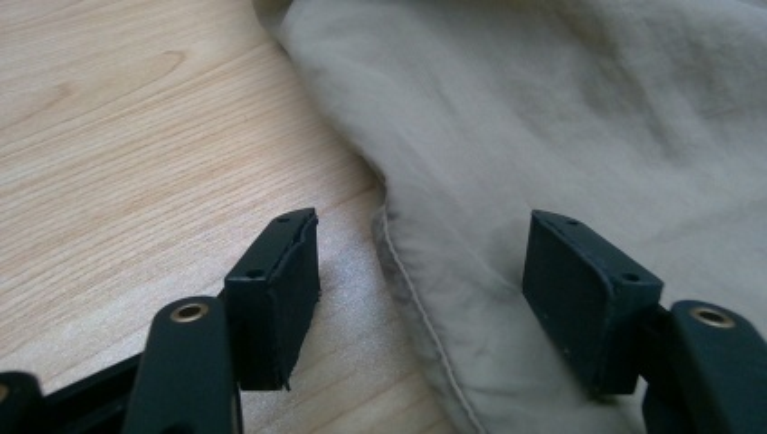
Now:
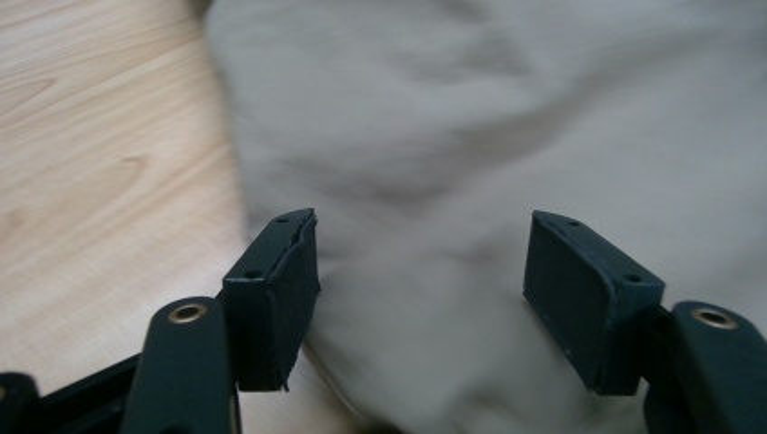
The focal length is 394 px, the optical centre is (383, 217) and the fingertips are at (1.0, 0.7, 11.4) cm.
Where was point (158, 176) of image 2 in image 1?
[196, 66]
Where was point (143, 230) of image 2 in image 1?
[180, 105]
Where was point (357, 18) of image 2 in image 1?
out of view
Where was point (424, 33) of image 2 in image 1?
out of view
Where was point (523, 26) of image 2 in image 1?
out of view
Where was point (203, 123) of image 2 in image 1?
[240, 30]
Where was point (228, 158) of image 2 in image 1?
[261, 56]
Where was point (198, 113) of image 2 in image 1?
[236, 21]
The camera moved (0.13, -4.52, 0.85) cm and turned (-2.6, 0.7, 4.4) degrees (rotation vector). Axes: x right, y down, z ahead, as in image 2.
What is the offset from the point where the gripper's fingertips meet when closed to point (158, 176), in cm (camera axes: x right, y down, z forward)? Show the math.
Same point in image 1: (196, 66)
Lens distortion: small
Without the rotation = (196, 66) rotated by (2.6, -0.7, -4.4) degrees = (175, 60)
Parallax in y = 60 - 176 = -116 px
Pixels from centre = 60 - 217 = -157 px
Depth = (focal length * move down - pixels from centre * move ahead) / parallax = (394 * (-4.52) - (-157) * 0.85) / (-116) = (-1780.88 - (-133.45)) / (-116) = -1647.43 / (-116) = 14.2 cm
Right of the camera = (x - centre x) * depth / focal length = (158 - 383) * 14.2 / 394 = -8.1 cm
Down from the camera = (y - centre y) * depth / focal length = (176 - 217) * 14.2 / 394 = -1.5 cm
Offset = (right, down, depth) - fingertips = (-8.1, -1.5, 14.2) - (1.0, 0.7, 11.4) = (-9.1, -2.2, 2.8) cm
Would the fingertips close on that exact spot? no
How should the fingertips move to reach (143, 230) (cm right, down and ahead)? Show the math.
Same point in image 1: (180, 105)
Lens distortion: small
Without the rotation = (180, 105) rotated by (2.6, -0.7, -4.4) degrees = (162, 101)
Parallax in y = 101 - 230 = -129 px
Pixels from centre = 101 - 217 = -116 px
Depth = (focal length * move down - pixels from centre * move ahead) / parallax = (394 * (-4.52) - (-116) * 0.85) / (-129) = (-1780.88 - (-98.6)) / (-129) = -1682.28 / (-129) = 13.0 cm
Right of the camera = (x - centre x) * depth / focal length = (143 - 383) * 13.0 / 394 = -7.9 cm
Down from the camera = (y - centre y) * depth / focal length = (230 - 217) * 13.0 / 394 = 0.4 cm
Offset = (right, down, depth) - fingertips = (-7.9, 0.4, 13.0) - (1.0, 0.7, 11.4) = (-8.9, -0.3, 1.6) cm
Would the fingertips close on that exact spot? no
